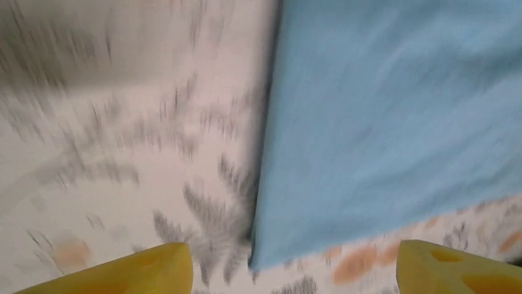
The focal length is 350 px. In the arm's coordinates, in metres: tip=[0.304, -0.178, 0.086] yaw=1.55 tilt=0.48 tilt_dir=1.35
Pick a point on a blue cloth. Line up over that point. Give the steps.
Blue cloth: pixel (421, 97)
Going straight down, the gripper lands at: (221, 139)
Gap right in the image ≈ 0.104 m
Gap up in the image ≈ -0.002 m
Image right, in the arm's axes = (cos(yaw), sin(yaw)) = (cos(1.55), sin(1.55)) = (0.021, 1.000)
Image up, in the arm's axes = (-sin(yaw), cos(yaw)) = (-1.000, 0.021)
Move = gap right × image right + gap up × image up = 0.104 × (0.021, 1.000) + (-0.002) × (-1.000, 0.021) = (0.004, 0.104) m
Target = tip + move = (0.304, -0.178) + (0.004, 0.104) = (0.308, -0.074) m
Length of the move = √(0.004² + 0.104²) = 0.104 m
Lined up already (within 0.02 m)? 0.104 ≥ 0.02, so no
